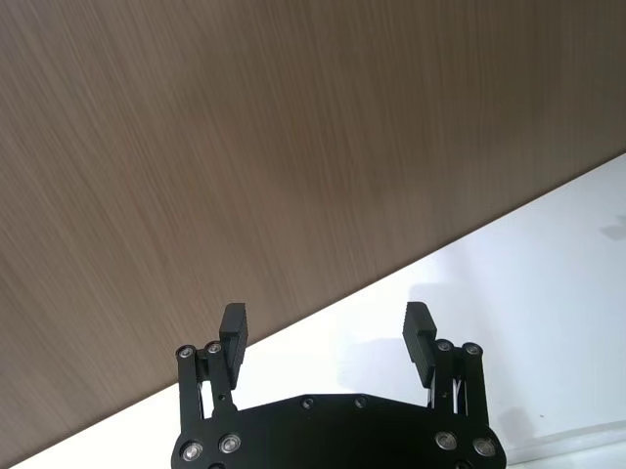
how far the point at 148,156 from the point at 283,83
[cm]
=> ~14cm
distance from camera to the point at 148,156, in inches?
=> ~13in
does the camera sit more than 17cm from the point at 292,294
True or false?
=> True
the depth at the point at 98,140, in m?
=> ~0.30m
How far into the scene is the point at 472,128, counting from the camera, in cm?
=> ~46cm
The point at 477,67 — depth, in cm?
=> ~44cm
